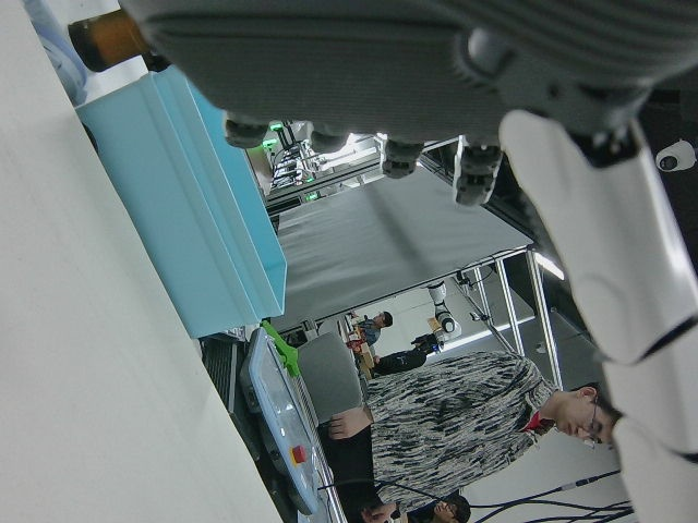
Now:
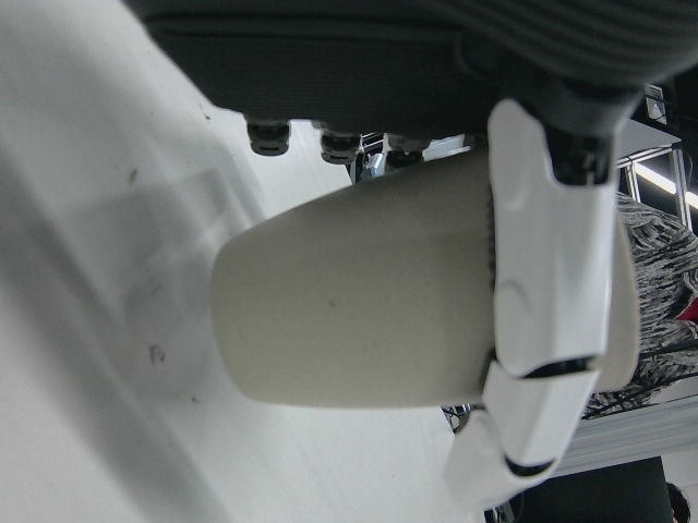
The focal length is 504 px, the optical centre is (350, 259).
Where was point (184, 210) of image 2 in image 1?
out of view
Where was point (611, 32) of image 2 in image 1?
on the gripper
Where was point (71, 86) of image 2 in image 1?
out of view
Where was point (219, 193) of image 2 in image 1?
out of view
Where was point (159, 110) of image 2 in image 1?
out of view
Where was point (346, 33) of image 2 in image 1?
on the gripper
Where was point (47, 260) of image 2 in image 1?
out of view
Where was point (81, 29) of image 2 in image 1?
out of view
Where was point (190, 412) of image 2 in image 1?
out of view
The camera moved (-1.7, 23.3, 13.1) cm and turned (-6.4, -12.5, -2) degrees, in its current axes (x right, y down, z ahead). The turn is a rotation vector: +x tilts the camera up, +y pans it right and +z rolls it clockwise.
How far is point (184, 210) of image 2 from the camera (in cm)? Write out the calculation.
In image 1: out of view, so can't triangulate
Estimated depth ~ 20.8 cm
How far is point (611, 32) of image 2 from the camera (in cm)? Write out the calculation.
In image 1: it moves with the camera, so can't triangulate
Estimated depth ~ 5.9 cm
